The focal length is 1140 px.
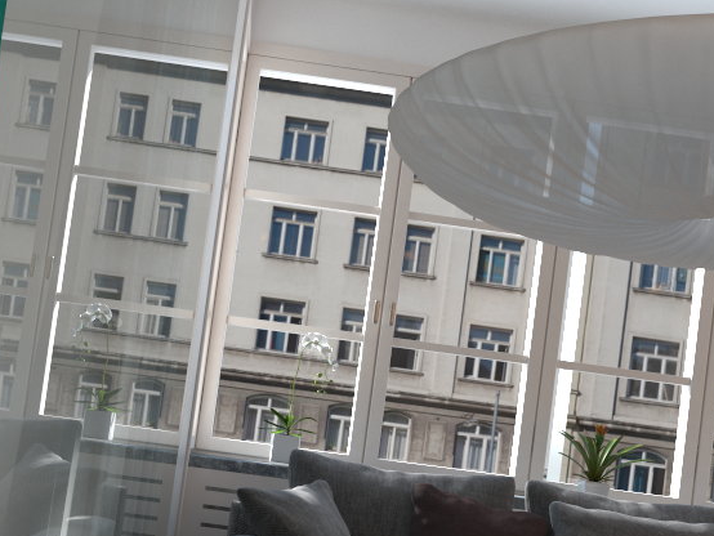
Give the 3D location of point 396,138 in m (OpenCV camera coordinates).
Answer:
(0.08, -0.27, 2.47)

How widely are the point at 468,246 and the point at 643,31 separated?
58.4m

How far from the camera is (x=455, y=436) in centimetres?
5821

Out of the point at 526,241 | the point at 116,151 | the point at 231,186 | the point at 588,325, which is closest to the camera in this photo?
the point at 116,151

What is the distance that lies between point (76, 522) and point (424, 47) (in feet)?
12.0

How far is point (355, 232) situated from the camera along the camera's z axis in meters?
61.8

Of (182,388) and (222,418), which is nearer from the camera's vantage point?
(182,388)

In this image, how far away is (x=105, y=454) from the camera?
1.77m

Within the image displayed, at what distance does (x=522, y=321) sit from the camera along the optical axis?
5843cm

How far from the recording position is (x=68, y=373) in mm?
1337

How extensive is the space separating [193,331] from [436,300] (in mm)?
56542

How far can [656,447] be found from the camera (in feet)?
173

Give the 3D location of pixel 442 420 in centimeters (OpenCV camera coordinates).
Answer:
(442, 788, 5859)

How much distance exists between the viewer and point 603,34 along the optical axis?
1880 mm

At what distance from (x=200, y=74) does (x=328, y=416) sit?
191 feet

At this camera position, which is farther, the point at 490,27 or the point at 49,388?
the point at 490,27

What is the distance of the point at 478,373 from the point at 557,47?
188ft

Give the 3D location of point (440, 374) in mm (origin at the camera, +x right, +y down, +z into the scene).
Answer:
(4304, 5530, 59148)

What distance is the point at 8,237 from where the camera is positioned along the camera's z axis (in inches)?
37.5

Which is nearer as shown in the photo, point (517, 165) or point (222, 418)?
point (517, 165)

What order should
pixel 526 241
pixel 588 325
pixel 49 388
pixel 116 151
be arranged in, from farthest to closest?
pixel 526 241 → pixel 588 325 → pixel 116 151 → pixel 49 388

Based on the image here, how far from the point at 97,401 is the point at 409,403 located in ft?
191

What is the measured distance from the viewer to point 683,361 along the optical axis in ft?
174
